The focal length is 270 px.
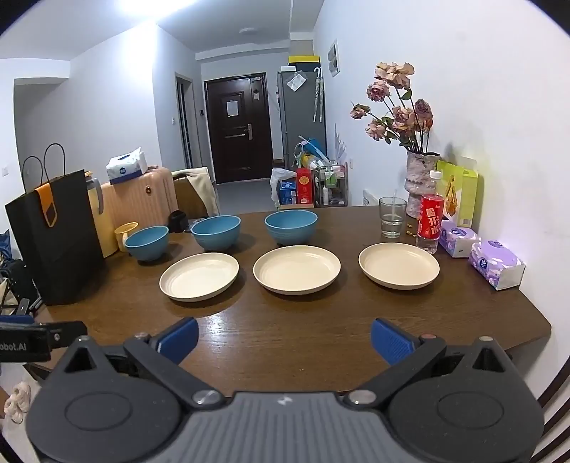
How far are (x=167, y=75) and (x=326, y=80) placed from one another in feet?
6.865

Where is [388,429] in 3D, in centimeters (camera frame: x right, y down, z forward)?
(2.1, 3.6, 4.3)

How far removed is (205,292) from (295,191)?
1877mm

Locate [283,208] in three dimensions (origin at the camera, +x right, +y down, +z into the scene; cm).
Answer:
(-2.0, -41.7, 228.8)

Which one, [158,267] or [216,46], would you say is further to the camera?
[216,46]

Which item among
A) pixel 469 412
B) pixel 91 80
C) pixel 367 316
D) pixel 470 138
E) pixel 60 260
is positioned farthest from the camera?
pixel 91 80

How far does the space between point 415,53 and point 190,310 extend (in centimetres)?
121.4

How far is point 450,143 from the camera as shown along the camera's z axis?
713mm

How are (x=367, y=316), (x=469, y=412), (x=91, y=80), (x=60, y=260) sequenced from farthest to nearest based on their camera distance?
(x=91, y=80) → (x=60, y=260) → (x=367, y=316) → (x=469, y=412)

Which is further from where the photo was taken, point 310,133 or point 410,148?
point 310,133

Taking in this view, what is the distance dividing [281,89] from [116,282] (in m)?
3.148

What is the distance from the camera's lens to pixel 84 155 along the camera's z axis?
8.331 feet

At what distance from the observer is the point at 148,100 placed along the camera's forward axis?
7.777ft

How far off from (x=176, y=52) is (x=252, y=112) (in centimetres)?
200.7

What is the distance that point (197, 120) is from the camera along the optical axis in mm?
4106

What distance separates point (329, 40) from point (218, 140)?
10.712 ft

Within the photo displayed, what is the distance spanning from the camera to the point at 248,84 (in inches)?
167.80

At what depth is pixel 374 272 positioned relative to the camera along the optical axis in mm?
589

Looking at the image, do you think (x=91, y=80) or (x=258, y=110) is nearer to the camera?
(x=91, y=80)

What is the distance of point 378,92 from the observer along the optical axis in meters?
0.675

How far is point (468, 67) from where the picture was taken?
1.596 feet

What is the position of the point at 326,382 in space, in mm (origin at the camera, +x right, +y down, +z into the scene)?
(59, 185, 353)

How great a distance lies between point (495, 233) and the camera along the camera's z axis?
0.559m
